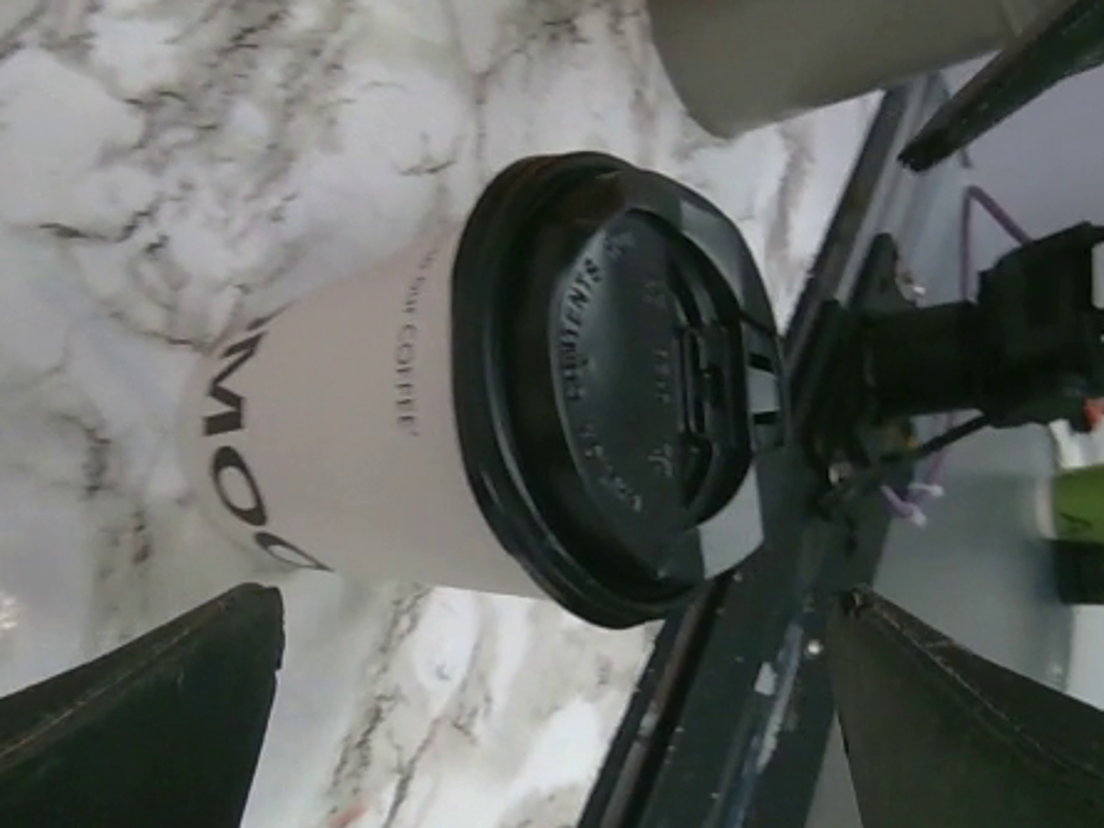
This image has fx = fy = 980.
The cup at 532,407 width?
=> around 7.9 cm
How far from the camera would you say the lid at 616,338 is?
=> around 16.9 cm
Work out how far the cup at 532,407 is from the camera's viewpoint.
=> around 15.6 cm
